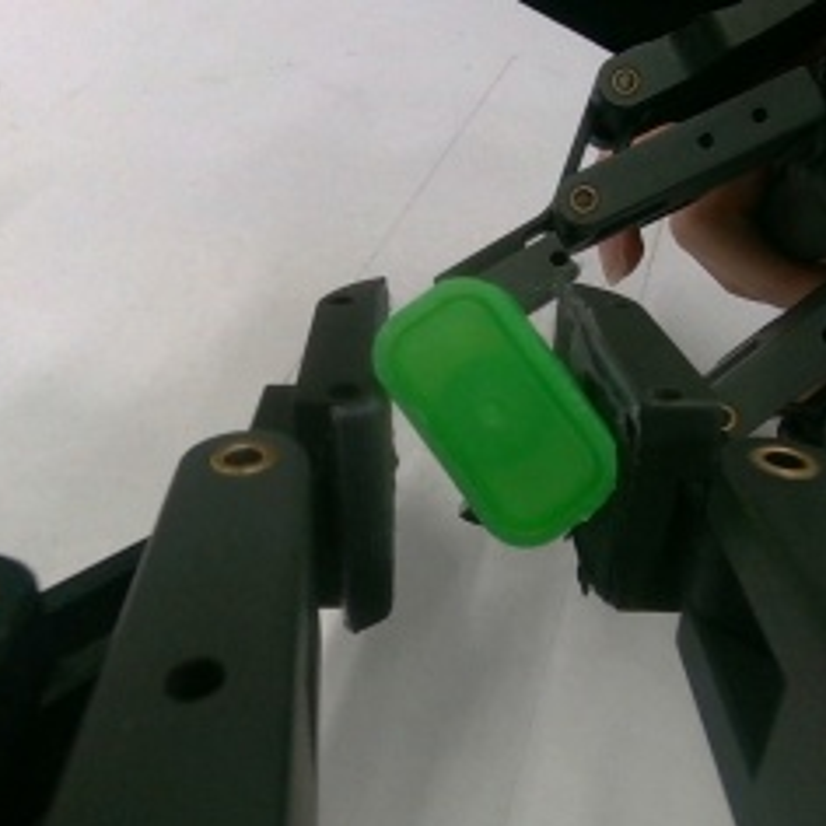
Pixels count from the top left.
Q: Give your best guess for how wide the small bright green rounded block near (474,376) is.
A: Roughly 1.7 cm
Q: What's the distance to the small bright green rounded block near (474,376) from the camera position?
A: Roughly 8.6 cm
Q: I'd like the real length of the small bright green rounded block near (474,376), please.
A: Roughly 3.1 cm
